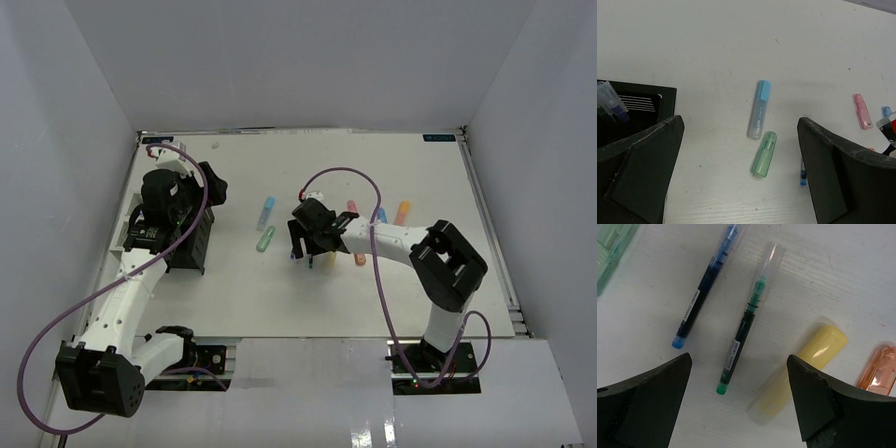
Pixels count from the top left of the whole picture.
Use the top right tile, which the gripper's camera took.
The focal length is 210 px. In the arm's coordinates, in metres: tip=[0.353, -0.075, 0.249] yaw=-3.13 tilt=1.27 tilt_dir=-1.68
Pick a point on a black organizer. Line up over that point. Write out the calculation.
Black organizer: at (638, 98)
Where the gripper would land: (695, 153)
Gap right in the picture ≈ -0.085 m
Gap up in the picture ≈ 0.047 m
Picture right, in the arm's axes = (cos(yaw), sin(yaw)) = (cos(-3.13), sin(-3.13)) = (-1.000, -0.012)
Picture up, in the arm's axes = (-sin(yaw), cos(yaw)) = (0.012, -1.000)
Move = gap right · picture right + gap up · picture up = -0.085 · (-1.000, -0.012) + 0.047 · (0.012, -1.000) = (0.086, -0.046) m
New position = tip + move = (0.353, -0.075) + (0.086, -0.046) = (0.439, -0.121) m
Length of the move = √(0.086² + (-0.046)²) = 0.098 m
Lined up before moving (within 0.02 m)? 0.098 ≥ 0.02, so no
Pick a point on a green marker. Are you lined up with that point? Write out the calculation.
Green marker: at (764, 155)
Where the gripper would land: (695, 153)
Gap right in the picture ≈ 0.119 m
Gap up in the picture ≈ 0.001 m
Picture right, in the arm's axes = (cos(yaw), sin(yaw)) = (cos(-3.13), sin(-3.13)) = (-1.000, -0.012)
Picture up, in the arm's axes = (-sin(yaw), cos(yaw)) = (0.012, -1.000)
Move = gap right · picture right + gap up · picture up = 0.119 · (-1.000, -0.012) + 0.001 · (0.012, -1.000) = (-0.119, -0.002) m
New position = tip + move = (0.353, -0.075) + (-0.119, -0.002) = (0.234, -0.077) m
Length of the move = √((-0.119)² + (-0.002)²) = 0.119 m
Lined up (within 0.02 m)? 0.119 ≥ 0.02, so no
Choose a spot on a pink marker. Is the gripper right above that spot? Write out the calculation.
Pink marker: at (862, 110)
Where the gripper would land: (695, 153)
Gap right in the picture ≈ 0.368 m
Gap up in the picture ≈ 0.108 m
Picture right, in the arm's axes = (cos(yaw), sin(yaw)) = (cos(-3.13), sin(-3.13)) = (-1.000, -0.012)
Picture up, in the arm's axes = (-sin(yaw), cos(yaw)) = (0.012, -1.000)
Move = gap right · picture right + gap up · picture up = 0.368 · (-1.000, -0.012) + 0.108 · (0.012, -1.000) = (-0.367, -0.112) m
New position = tip + move = (0.353, -0.075) + (-0.367, -0.112) = (-0.014, -0.187) m
Length of the move = √((-0.367)² + (-0.112)²) = 0.384 m
Lined up (within 0.02 m)? 0.384 ≥ 0.02, so no
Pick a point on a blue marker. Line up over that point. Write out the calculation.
Blue marker: at (758, 109)
Where the gripper would land: (695, 153)
Gap right in the picture ≈ 0.107 m
Gap up in the picture ≈ 0.085 m
Picture right, in the arm's axes = (cos(yaw), sin(yaw)) = (cos(-3.13), sin(-3.13)) = (-1.000, -0.012)
Picture up, in the arm's axes = (-sin(yaw), cos(yaw)) = (0.012, -1.000)
Move = gap right · picture right + gap up · picture up = 0.107 · (-1.000, -0.012) + 0.085 · (0.012, -1.000) = (-0.106, -0.086) m
New position = tip + move = (0.353, -0.075) + (-0.106, -0.086) = (0.247, -0.161) m
Length of the move = √((-0.106)² + (-0.086)²) = 0.136 m
Lined up before moving (within 0.02 m)? 0.136 ≥ 0.02, so no
